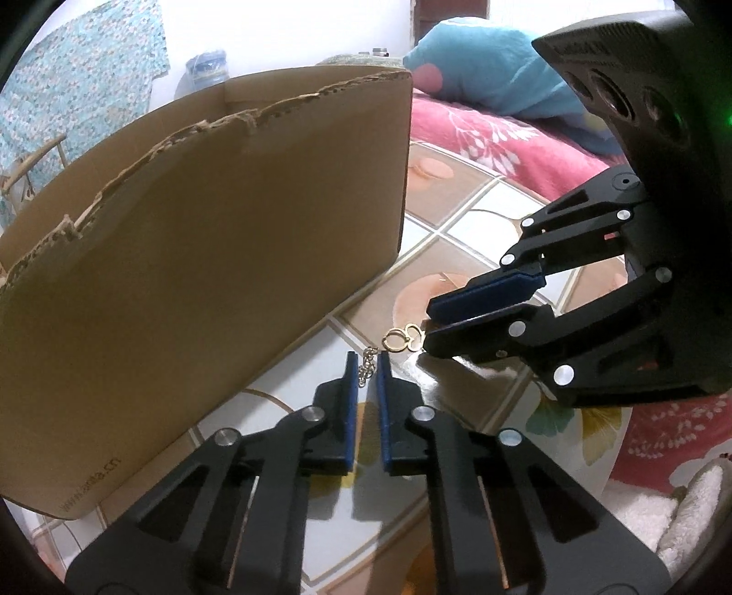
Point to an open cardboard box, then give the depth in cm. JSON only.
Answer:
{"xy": [205, 229], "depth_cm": 6.9}

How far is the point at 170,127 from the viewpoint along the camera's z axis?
176 millimetres

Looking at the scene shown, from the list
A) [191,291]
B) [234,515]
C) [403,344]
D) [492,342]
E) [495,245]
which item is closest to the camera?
[234,515]

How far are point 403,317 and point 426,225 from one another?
0.080 meters

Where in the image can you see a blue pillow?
(485,59)

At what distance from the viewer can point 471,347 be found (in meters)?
0.110

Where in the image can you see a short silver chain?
(366, 365)

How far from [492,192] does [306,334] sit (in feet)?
0.604

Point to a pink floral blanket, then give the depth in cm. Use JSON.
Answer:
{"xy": [495, 137], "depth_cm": 28.0}

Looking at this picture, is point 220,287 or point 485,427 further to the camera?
point 485,427

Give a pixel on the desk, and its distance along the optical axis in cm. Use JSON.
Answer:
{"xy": [462, 229], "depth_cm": 18.9}

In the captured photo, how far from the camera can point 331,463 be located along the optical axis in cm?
6.6

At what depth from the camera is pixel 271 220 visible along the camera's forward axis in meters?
0.087

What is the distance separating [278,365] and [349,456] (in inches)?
2.93

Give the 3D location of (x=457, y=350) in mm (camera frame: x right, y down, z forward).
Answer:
(39, 26, 118)

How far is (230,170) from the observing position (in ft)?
0.213

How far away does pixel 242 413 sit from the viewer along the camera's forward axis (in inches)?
4.46

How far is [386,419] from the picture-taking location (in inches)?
3.17

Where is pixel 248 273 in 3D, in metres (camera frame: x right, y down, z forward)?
(-0.042, -0.006, 0.091)

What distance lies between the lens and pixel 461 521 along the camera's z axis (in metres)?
0.040

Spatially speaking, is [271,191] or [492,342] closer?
[271,191]

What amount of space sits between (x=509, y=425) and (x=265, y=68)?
2.050 metres
